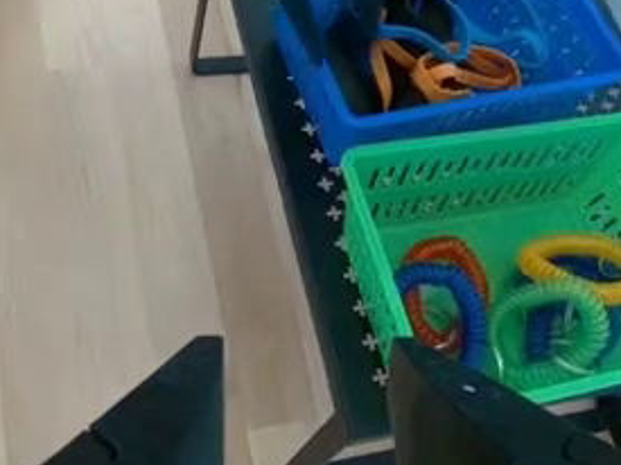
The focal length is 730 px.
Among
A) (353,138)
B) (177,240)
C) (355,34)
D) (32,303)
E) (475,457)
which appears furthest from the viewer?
(177,240)

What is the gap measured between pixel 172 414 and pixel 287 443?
0.389 metres

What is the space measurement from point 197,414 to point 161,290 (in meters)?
0.408

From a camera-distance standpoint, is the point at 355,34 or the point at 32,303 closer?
the point at 355,34

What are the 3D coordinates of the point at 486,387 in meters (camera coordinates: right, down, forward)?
(0.021, 0.019, 0.090)

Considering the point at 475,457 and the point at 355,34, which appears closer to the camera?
the point at 475,457

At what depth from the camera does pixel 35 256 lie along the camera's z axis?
1.523ft

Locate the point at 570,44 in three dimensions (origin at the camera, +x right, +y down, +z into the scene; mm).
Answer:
(129, -94, 378)

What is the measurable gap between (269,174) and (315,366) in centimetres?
14.6

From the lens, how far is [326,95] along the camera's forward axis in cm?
32.5

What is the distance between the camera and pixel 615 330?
331 mm

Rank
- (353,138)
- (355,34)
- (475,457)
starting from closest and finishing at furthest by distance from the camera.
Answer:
(475,457)
(353,138)
(355,34)

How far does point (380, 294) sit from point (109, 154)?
0.295m

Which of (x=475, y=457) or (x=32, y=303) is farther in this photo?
(x=32, y=303)

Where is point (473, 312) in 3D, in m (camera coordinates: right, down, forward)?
(0.067, 0.034, 0.312)

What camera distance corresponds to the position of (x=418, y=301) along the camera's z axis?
1.060 feet

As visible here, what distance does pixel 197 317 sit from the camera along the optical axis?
472 mm

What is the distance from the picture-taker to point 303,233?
0.343 meters

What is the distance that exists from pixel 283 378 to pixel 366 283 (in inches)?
7.05

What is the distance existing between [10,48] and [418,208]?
14.10 inches

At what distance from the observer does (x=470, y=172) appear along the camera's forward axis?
330 mm

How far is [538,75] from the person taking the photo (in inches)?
15.21

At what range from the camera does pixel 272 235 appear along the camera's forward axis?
0.513 m
